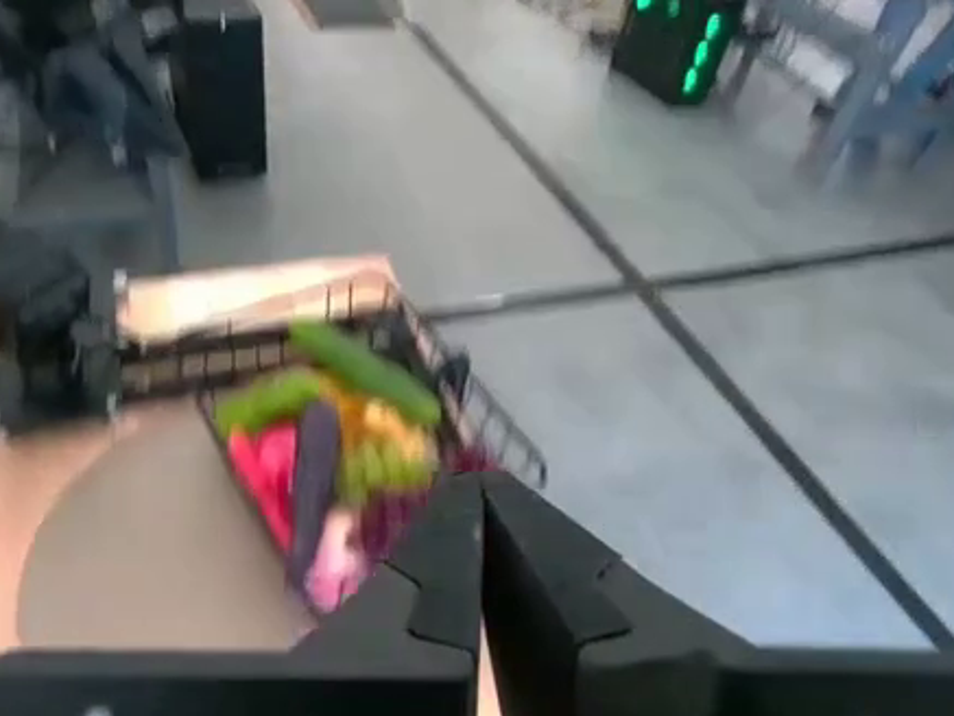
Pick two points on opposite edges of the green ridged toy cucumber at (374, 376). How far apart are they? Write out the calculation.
Physical size ≈ 16.6 cm
Edges: (292, 324), (440, 417)
Size in the image = √((440 − 292)² + (417 − 324)²) = 175 px
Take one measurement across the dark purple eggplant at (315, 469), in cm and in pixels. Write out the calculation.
Physical size ≈ 14.1 cm
Edges: (307, 573), (322, 399)
Size in the image = √((322 − 307)² + (573 − 399)²) = 175 px
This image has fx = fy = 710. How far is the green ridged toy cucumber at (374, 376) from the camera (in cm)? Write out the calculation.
Depth = focal length × physical size / size in the image = 710 × 16.6 / 175 = 67.3 cm
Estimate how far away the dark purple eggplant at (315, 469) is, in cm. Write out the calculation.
Depth = focal length × physical size / size in the image = 710 × 14.1 / 175 = 57.2 cm
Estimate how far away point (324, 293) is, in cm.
87.8
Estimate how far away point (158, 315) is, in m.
0.819
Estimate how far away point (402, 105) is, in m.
3.158
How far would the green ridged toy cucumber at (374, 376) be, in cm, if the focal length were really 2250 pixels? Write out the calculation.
Depth = focal length × physical size / size in the image = 2250 × 16.6 / 175 = 213.4 cm
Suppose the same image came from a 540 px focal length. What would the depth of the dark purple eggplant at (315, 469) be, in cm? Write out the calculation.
Depth = focal length × physical size / size in the image = 540 × 14.1 / 175 = 43.5 cm
